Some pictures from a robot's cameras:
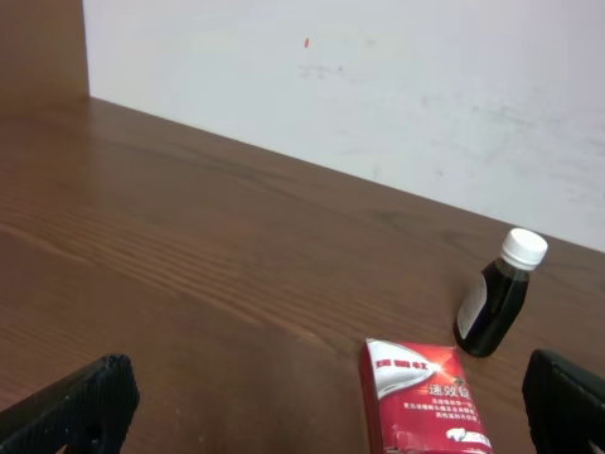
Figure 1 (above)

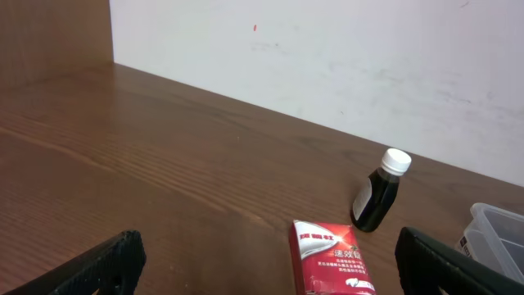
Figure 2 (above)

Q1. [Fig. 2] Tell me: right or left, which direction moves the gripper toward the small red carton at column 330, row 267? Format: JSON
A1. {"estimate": "right"}

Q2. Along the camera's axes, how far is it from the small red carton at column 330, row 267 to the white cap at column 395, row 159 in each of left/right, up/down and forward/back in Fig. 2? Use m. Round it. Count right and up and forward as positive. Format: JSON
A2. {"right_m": 0.09, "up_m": 0.10, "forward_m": 0.06}

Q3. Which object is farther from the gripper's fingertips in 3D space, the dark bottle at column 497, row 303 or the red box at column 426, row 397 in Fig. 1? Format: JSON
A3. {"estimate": "dark bottle"}

